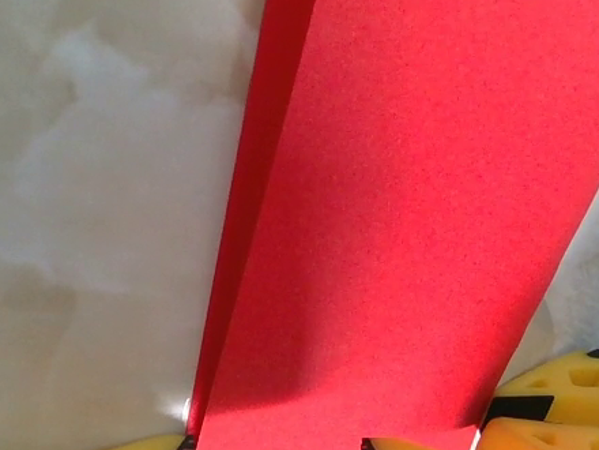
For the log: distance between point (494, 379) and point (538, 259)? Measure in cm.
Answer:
3.6 cm.
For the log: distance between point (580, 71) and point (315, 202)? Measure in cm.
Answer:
6.6 cm.
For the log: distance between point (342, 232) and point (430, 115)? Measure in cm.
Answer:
2.5 cm.
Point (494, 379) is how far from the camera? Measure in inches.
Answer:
5.7 in.
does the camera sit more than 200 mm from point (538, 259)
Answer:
No.
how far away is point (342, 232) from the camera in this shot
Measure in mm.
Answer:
93 mm.
